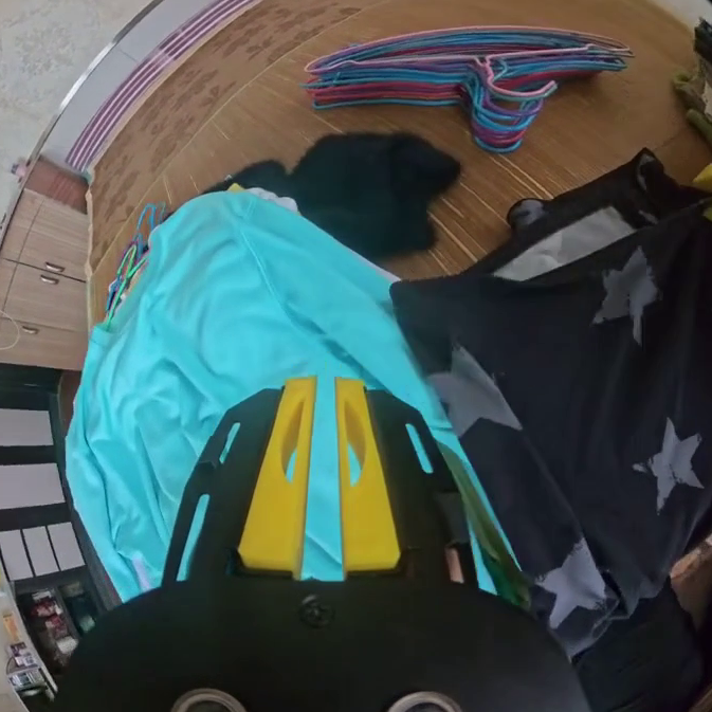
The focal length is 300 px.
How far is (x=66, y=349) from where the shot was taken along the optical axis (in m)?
1.32

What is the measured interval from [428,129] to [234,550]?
18.57 inches

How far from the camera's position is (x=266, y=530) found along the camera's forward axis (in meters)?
0.06

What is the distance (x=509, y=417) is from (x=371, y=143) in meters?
0.30

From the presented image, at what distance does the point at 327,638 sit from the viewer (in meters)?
0.04

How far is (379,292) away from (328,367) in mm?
76

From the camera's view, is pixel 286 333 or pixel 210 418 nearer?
pixel 286 333

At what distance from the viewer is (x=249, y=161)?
466 millimetres

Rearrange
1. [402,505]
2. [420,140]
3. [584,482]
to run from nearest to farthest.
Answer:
[402,505]
[584,482]
[420,140]

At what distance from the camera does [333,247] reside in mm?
257

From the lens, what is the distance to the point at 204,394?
27.8cm

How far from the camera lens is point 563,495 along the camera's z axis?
0.18m

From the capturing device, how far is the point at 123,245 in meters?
0.63

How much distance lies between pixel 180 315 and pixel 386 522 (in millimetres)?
315

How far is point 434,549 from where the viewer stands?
5.9cm

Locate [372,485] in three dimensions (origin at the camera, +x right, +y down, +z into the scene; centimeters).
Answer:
(0.5, 3.4, 7.6)

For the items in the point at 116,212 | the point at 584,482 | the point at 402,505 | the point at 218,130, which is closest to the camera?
the point at 402,505

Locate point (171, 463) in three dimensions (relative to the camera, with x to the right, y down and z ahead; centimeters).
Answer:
(-23.0, 13.3, 31.5)

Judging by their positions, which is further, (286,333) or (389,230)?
(389,230)

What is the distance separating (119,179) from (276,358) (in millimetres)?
1149

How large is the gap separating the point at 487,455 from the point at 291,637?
201 mm

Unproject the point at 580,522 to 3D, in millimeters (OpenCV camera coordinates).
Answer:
(181, 126, 176)

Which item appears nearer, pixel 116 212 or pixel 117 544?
pixel 117 544
